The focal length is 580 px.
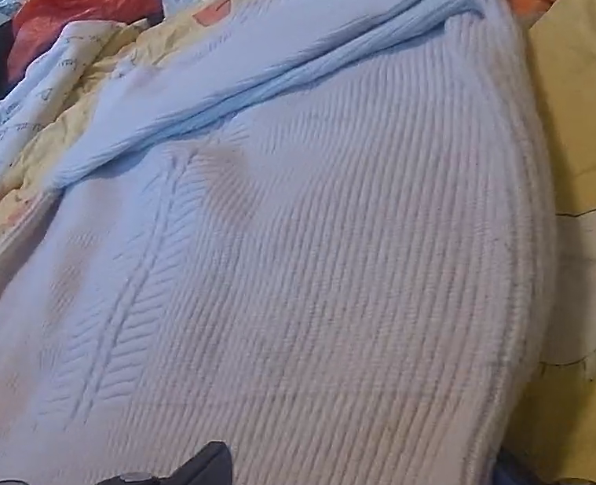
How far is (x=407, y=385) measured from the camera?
173 millimetres

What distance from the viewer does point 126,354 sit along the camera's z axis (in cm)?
27.3

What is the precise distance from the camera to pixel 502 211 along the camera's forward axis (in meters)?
0.193

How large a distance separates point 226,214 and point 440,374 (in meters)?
0.159

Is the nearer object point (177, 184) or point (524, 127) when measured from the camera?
point (524, 127)

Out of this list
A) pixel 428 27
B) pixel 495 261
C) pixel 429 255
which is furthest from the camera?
pixel 428 27

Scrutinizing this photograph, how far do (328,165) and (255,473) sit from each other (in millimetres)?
156

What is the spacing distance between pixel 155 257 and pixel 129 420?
10.4cm

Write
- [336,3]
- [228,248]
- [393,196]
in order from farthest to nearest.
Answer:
[336,3] > [228,248] > [393,196]

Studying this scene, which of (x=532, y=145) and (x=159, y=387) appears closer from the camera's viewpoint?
(x=532, y=145)

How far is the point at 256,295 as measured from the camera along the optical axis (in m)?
0.247

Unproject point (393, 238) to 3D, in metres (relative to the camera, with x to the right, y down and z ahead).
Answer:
(0.037, -0.002, 0.223)

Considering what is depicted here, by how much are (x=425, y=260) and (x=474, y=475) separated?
101 millimetres

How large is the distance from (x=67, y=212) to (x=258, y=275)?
0.274 meters

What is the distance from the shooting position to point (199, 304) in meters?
0.263

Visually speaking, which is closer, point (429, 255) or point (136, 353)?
point (429, 255)

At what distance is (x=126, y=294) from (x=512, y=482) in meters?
0.247

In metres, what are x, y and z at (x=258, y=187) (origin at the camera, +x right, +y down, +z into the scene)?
(-0.021, -0.029, 0.311)

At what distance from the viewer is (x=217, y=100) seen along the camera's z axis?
1.335ft

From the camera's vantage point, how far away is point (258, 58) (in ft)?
1.360

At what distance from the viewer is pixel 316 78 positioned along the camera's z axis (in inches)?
14.79

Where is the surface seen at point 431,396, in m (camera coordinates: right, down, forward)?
(0.039, 0.045, 0.165)

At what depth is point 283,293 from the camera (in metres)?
0.238
